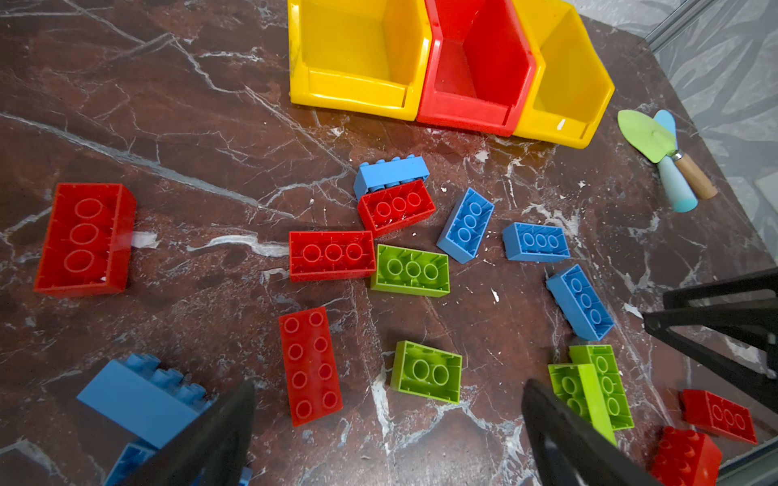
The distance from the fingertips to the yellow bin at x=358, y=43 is 0.356m.
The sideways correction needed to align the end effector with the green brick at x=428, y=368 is 0.031m right.
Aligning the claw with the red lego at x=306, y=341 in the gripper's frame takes 0.053m left and 0.052m down.
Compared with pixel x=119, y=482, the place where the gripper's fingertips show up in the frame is higher.
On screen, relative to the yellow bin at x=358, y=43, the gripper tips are lower.
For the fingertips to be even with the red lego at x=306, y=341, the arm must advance 0.076m.
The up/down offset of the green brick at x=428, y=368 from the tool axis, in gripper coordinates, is 0.081m down.
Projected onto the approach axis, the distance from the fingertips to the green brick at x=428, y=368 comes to 0.079m.
